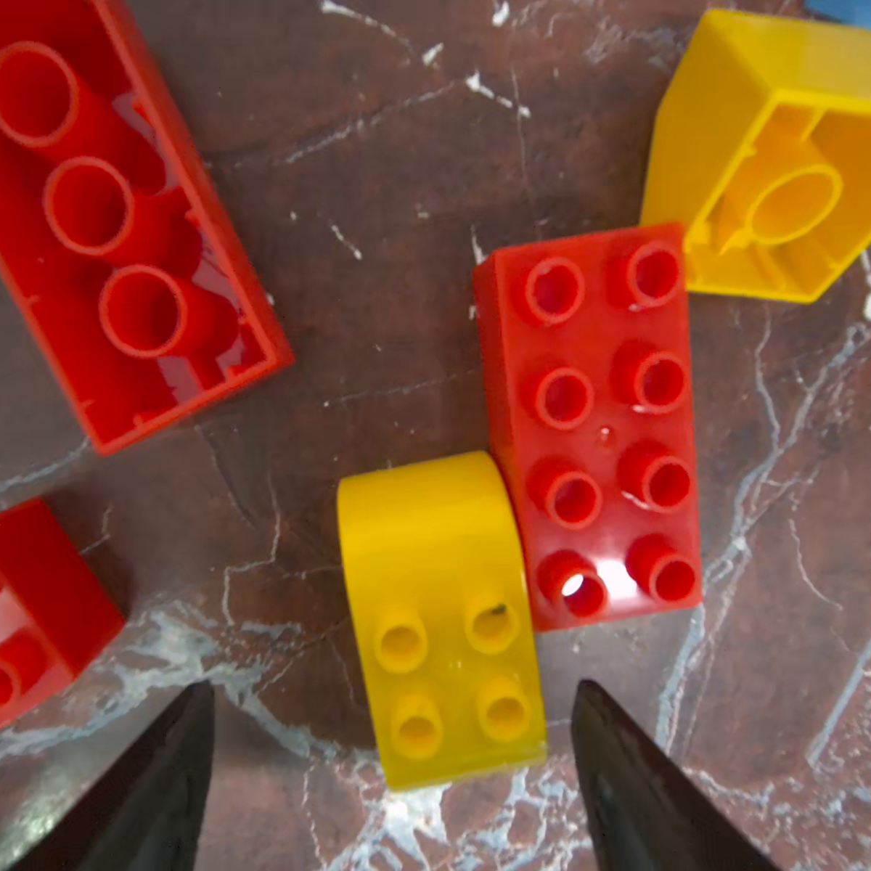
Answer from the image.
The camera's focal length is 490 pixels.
Question: Does the end effector need a leftward or rightward shift to align with the red brick at (594, 422)?
Answer: right

Question: What move in the gripper's own frame would carry the fingertips to the rounded yellow brick at (439, 610)?
Answer: right: 1.0cm, up: 2.2cm and forward: 0.4cm

Question: Where along the depth axis is the red brick at (594, 422), counting from the camera?
Answer: 8.4cm

